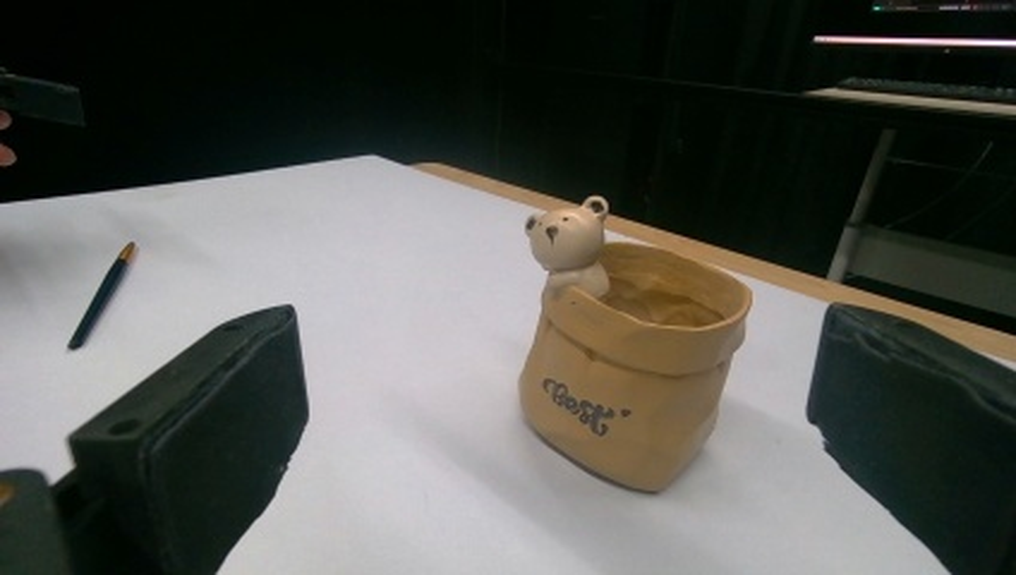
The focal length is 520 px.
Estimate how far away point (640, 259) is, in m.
0.230
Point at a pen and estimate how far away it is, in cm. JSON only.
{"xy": [118, 269], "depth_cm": 34.2}
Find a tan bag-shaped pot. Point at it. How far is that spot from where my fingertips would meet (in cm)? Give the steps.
Where the fingertips would meet: pixel (548, 327), depth ≈ 11.2 cm
Tan bag-shaped pot: pixel (621, 377), depth ≈ 18.4 cm
Forward = object depth − fingertip depth = 18.4 − 11.2 = 7.2 cm
Right of the fingertips ≈ 3.2 cm
Down from the fingertips ≈ 2.3 cm
Total distance = √(forward² + right² + down²) = √(7.2² + 3.2² + 2.3²) = 8.2 cm
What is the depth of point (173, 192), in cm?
50.6
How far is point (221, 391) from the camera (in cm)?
6.3
